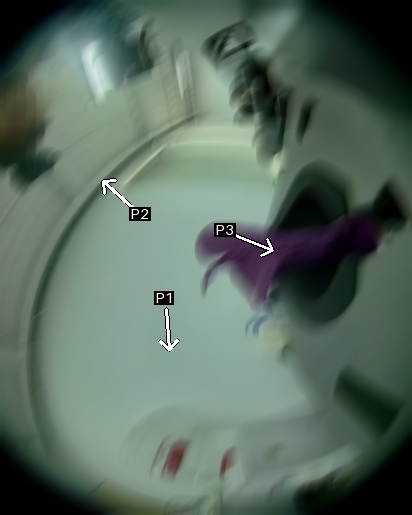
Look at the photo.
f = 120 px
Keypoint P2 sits 115cm from the camera.
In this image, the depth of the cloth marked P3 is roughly 7cm.
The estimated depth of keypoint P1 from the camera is 50cm.
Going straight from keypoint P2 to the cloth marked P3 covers 200cm.
